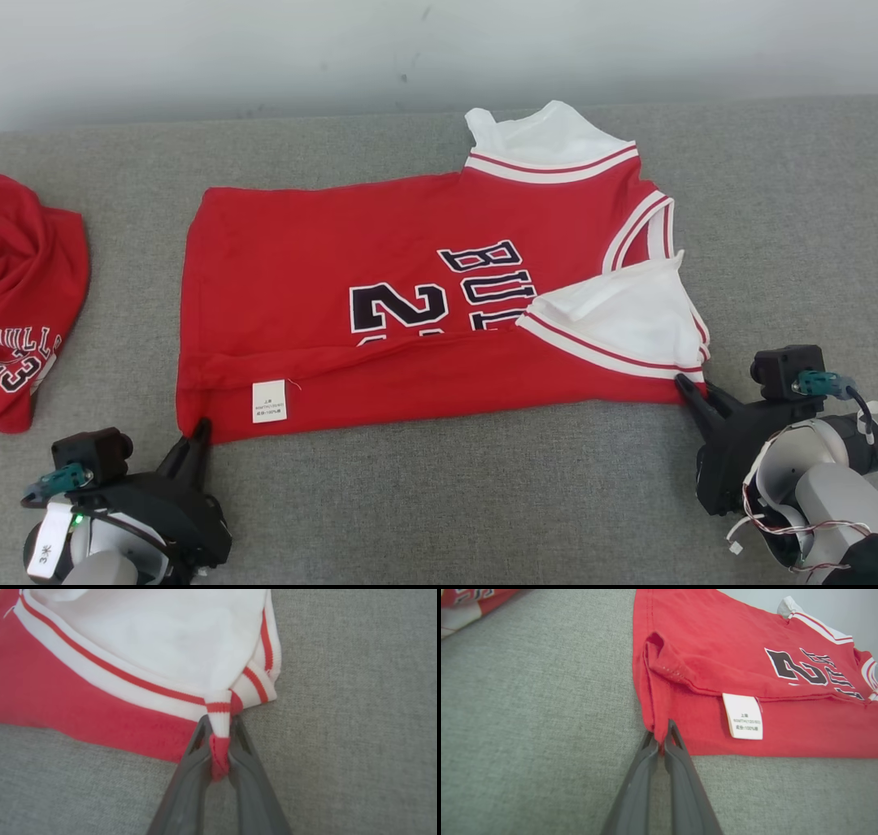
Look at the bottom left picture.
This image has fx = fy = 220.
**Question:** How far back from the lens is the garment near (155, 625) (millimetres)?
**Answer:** 113 mm

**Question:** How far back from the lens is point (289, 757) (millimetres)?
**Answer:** 93 mm

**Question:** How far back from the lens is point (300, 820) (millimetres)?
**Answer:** 86 mm

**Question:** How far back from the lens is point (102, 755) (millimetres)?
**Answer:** 108 mm

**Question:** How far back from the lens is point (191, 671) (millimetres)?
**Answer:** 104 mm

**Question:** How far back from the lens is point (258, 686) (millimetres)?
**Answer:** 94 mm

